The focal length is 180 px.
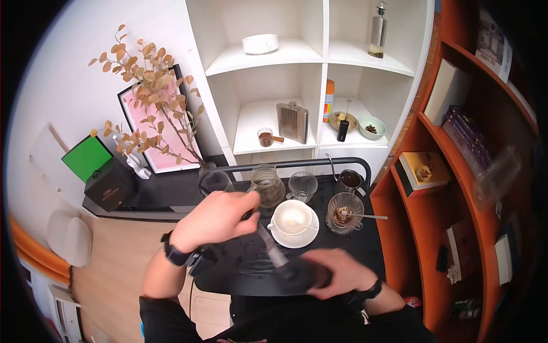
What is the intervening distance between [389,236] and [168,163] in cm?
159.9

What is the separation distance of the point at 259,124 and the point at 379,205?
0.797 metres

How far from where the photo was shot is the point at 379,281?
0.272 m

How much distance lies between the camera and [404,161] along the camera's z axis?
62.2cm

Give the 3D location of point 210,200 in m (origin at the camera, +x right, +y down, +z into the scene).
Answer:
(-0.099, 0.032, 0.252)

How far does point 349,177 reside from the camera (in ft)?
1.715

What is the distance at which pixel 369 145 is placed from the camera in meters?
0.684

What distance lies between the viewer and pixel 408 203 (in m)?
0.598

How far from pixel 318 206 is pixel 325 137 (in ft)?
1.012

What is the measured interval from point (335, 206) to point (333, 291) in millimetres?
268

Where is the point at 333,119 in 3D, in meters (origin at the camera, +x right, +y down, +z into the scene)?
(0.254, -0.266, 0.717)

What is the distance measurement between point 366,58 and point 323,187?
1.607ft

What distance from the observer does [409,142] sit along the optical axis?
0.577m

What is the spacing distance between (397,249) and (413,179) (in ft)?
1.590

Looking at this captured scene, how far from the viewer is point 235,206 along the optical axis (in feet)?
0.810

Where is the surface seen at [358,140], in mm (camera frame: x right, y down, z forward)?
(356, -170, 688)

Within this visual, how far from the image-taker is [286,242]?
0.490m

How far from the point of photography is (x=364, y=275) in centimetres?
25.3
